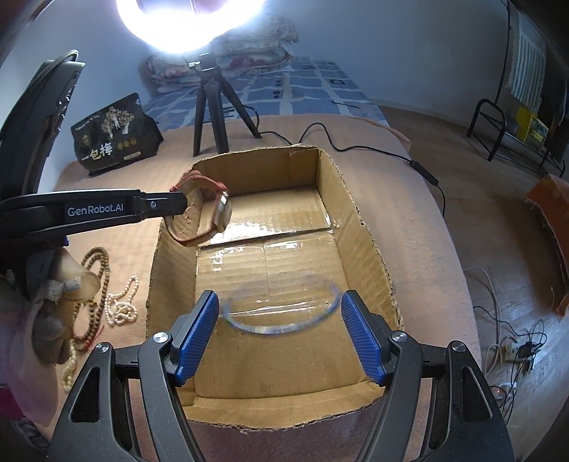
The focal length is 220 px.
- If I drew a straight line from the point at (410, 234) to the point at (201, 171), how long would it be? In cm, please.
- 27.4 cm
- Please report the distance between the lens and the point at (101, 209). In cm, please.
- 7.4 cm
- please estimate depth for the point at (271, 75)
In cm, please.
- 78.2 cm
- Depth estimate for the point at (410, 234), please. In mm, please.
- 243 mm
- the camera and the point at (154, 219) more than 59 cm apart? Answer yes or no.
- no
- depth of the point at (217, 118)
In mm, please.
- 279 mm
